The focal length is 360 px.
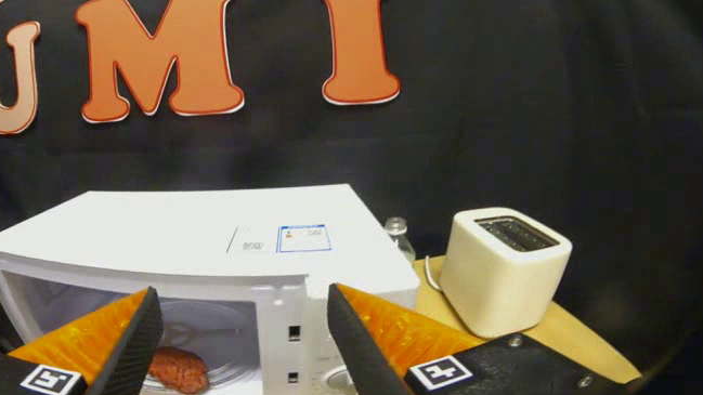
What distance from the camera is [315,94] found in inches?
23.84

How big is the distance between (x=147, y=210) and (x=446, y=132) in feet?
1.865

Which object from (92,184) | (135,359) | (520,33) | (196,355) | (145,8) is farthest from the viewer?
(520,33)

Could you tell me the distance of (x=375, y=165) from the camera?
0.668 meters

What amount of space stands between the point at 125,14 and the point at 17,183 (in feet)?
1.708

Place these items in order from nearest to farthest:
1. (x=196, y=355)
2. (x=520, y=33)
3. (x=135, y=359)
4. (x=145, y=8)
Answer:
(x=135, y=359)
(x=196, y=355)
(x=145, y=8)
(x=520, y=33)

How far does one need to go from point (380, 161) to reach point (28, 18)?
0.863 m

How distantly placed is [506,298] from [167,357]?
1.354 ft

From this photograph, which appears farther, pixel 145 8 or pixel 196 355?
pixel 145 8

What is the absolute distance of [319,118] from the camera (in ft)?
2.031

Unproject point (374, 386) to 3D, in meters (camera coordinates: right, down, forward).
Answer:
(0.013, 0.068, 0.095)

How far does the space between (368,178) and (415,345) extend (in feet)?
1.875

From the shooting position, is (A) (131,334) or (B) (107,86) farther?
(B) (107,86)

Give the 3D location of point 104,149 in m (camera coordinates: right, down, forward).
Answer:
(-0.479, -0.093, 0.548)

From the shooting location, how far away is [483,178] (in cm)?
73.3

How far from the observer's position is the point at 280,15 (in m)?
0.549

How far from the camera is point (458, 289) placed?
0.530 m

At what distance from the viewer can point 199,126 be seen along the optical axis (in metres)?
0.576

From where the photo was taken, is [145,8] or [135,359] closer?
[135,359]

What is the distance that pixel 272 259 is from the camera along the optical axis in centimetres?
25.9

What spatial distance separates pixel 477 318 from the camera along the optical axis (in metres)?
0.453

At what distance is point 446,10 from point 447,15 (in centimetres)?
1.4

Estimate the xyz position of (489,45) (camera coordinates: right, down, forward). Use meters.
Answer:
(0.331, -0.344, 0.660)
